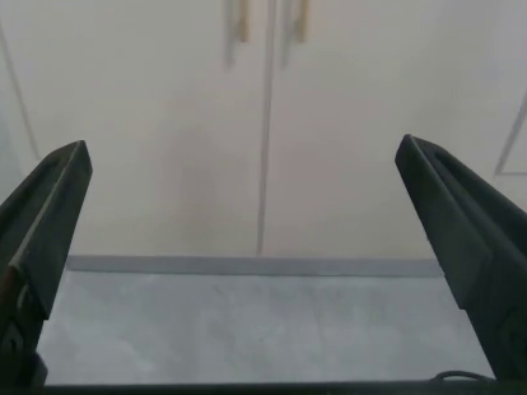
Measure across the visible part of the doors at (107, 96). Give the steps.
Real span ≈ 39.2 cm
Edges: (23, 96), (262, 96)
Span in pixels = 262 - 23 = 239 px
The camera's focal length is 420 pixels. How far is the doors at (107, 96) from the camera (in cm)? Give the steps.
Depth = focal length * real span / span in pixels = 420 * 39.2 / 239 = 68.9 cm
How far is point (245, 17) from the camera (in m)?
0.58
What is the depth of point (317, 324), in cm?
85.7
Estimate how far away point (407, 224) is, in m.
0.81
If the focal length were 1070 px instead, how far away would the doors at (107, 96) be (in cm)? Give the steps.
Depth = focal length * real span / span in pixels = 1070 * 39.2 / 239 = 175.5 cm
